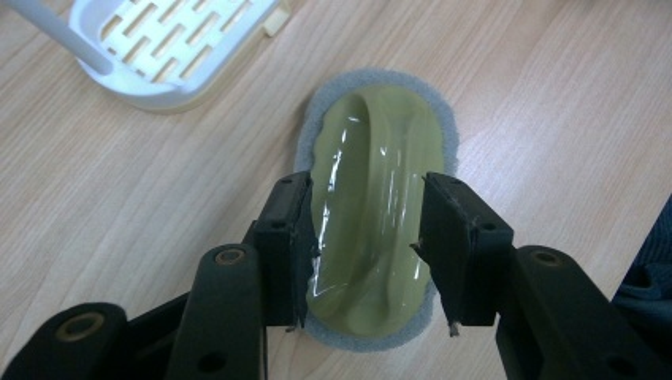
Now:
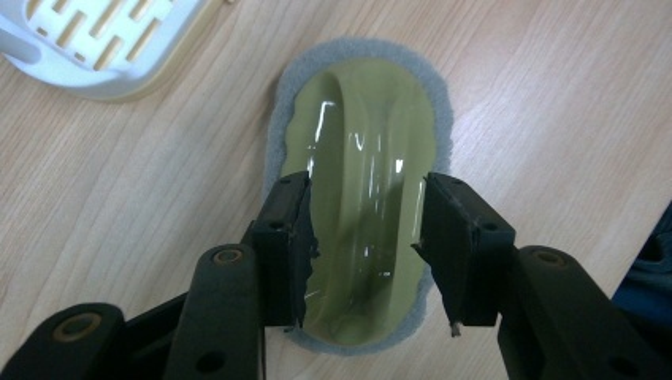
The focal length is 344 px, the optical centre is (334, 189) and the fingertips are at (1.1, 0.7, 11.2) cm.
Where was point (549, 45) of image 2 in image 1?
[540, 85]
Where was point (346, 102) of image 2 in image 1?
[372, 119]
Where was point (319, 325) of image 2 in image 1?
[336, 318]
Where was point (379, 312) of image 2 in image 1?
[390, 310]
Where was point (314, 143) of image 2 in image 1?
[339, 154]
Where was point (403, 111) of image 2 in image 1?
[417, 131]
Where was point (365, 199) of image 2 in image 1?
[385, 208]
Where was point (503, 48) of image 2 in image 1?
[500, 86]
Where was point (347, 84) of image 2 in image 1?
[372, 104]
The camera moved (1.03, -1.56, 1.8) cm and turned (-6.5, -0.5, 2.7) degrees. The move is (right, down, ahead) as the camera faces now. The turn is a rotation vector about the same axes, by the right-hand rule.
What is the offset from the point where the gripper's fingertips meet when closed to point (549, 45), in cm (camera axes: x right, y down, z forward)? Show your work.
In image 1: (540, 85)
Lens distortion: small
Corrected for the turn = (540, 85) rotated by (6.5, 0.5, -2.7) degrees = (547, 30)
Shift in y = 30 - 45 = -15 px
Pixels from centre = 30 - 189 = -159 px
Depth = (focal length * move down - pixels from centre * move ahead) / shift = (344 * (-1.56) - (-159) * 1.8) / (-15) = (-536.64 - (-286.2)) / (-15) = -250.44 / (-15) = 16.7 cm
Right of the camera = (x - centre x) * depth / focal length = (549 - 334) * 16.7 / 344 = 10.4 cm
Down from the camera = (y - centre y) * depth / focal length = (45 - 189) * 16.7 / 344 = -7.0 cm
Offset = (right, down, depth) - fingertips = (10.4, -7.0, 16.7) - (1.1, 0.7, 11.2) = (9.3, -7.7, 5.5) cm
Between the fingers? no
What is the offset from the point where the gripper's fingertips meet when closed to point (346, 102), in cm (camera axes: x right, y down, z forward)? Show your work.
In image 1: (372, 119)
Lens distortion: small
Corrected for the turn = (372, 119) rotated by (6.5, 0.5, -2.7) degrees = (372, 75)
Shift in y = 75 - 102 = -27 px
Pixels from centre = 75 - 189 = -114 px
Depth = (focal length * move down - pixels from centre * move ahead) / shift = (344 * (-1.56) - (-114) * 1.8) / (-27) = (-536.64 - (-205.2)) / (-27) = -331.44 / (-27) = 12.3 cm
Right of the camera = (x - centre x) * depth / focal length = (346 - 334) * 12.3 / 344 = 0.4 cm
Down from the camera = (y - centre y) * depth / focal length = (102 - 189) * 12.3 / 344 = -3.1 cm
Offset = (right, down, depth) - fingertips = (0.4, -3.1, 12.3) - (1.1, 0.7, 11.2) = (-0.7, -3.8, 1.1) cm
Between the fingers? no
